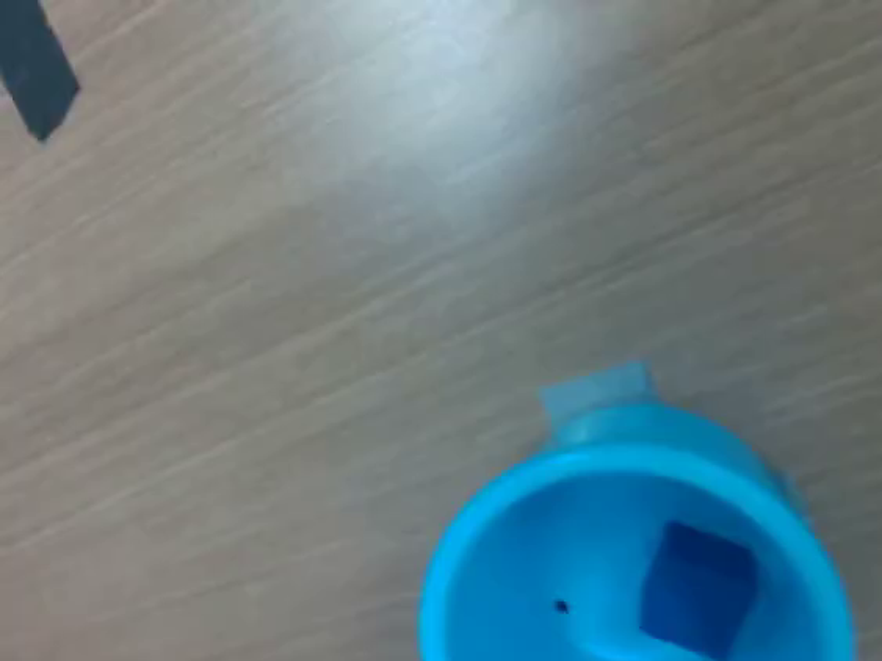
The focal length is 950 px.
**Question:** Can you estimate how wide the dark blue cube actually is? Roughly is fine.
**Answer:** Around 3 centimetres.

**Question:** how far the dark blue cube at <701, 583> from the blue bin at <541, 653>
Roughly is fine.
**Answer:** Around 5 centimetres.

